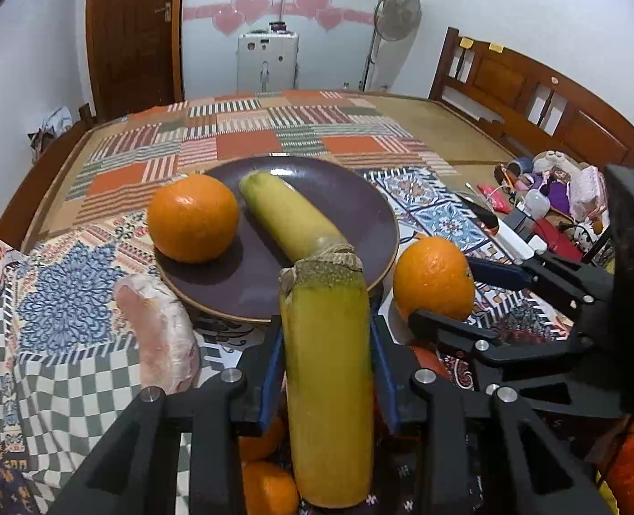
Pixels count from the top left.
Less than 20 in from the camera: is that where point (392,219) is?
yes
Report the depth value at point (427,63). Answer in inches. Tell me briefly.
Looks like 54.3 in.
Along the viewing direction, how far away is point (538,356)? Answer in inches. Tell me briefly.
Its depth is about 3.6 in.
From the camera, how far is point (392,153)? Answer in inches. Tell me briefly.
30.5 in.
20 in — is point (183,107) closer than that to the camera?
no
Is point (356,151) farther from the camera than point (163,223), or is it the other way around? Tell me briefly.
Point (356,151) sits farther back.
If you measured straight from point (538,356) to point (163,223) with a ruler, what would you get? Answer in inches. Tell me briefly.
My estimate is 8.6 in.
